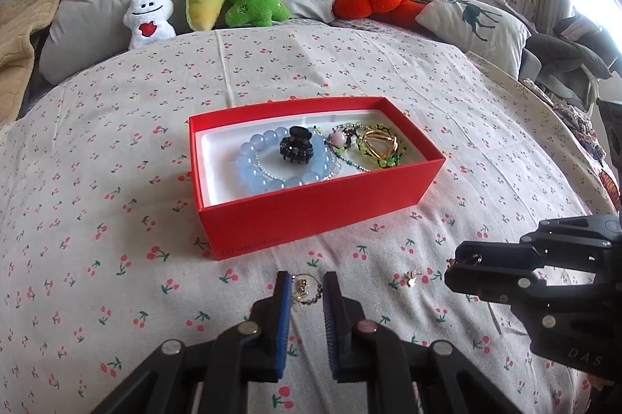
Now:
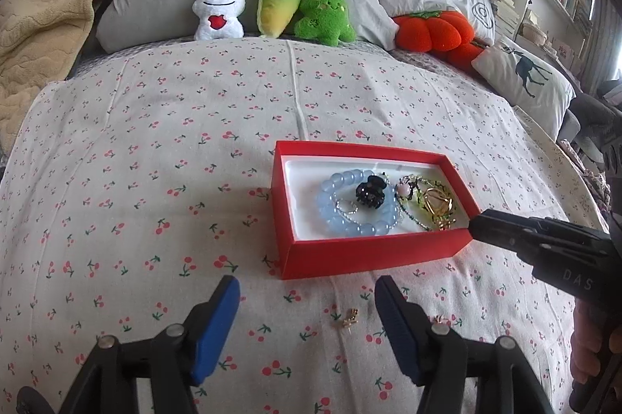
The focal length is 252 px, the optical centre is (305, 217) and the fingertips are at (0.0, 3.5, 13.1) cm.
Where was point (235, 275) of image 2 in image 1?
[167, 264]
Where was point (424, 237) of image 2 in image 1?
[363, 179]
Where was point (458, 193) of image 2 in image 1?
[406, 132]
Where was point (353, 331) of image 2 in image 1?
[305, 305]
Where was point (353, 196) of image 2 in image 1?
[278, 155]
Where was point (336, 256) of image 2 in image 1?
[259, 220]
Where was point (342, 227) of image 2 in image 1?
[263, 187]
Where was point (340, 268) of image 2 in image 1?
[278, 236]
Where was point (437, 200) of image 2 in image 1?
[379, 142]
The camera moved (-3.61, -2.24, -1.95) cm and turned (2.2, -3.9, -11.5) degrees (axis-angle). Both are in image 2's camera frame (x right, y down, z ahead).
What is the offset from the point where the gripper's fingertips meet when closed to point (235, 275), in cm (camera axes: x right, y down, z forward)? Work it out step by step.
In image 1: (167, 264)
Lens distortion: too large to triangulate
Depth: about 17.2 cm
Right of the camera: about -5.0 cm
Down from the camera: about 4.2 cm
Offset = (right, down, depth) - fingertips = (-5.0, 4.2, 17.2) - (0.0, 3.5, 13.1) = (-5.0, 0.7, 4.1) cm
Between the fingers? no
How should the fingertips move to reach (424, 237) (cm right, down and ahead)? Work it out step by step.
In image 1: (363, 179)
Lens distortion: too large to triangulate
Depth: about 16.7 cm
Right of the camera: about 8.6 cm
Down from the camera: about 1.4 cm
Offset = (right, down, depth) - fingertips = (8.6, 1.4, 16.7) - (0.0, 3.5, 13.1) = (8.6, -2.1, 3.6) cm
Between the fingers? no
